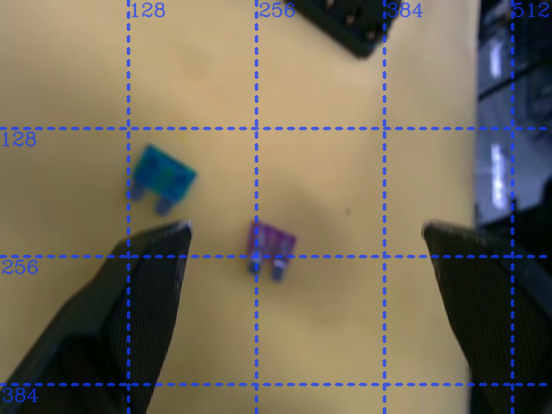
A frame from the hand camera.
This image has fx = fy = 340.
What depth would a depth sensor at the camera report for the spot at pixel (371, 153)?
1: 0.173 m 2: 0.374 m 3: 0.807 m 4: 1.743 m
1
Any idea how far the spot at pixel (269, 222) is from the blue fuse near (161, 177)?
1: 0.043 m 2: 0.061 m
1
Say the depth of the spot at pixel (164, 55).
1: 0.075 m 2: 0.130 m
2
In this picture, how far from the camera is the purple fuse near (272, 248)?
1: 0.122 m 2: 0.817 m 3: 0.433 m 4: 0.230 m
1
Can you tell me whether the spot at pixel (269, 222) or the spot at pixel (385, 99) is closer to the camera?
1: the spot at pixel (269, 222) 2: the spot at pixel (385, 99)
1
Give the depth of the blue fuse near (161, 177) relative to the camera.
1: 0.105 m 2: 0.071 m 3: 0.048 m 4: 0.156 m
1
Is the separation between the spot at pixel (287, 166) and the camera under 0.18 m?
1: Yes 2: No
1
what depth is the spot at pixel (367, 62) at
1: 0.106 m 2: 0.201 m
2
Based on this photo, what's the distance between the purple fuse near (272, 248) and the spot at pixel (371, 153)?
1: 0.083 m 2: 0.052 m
1
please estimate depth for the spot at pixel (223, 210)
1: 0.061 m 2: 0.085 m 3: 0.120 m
3
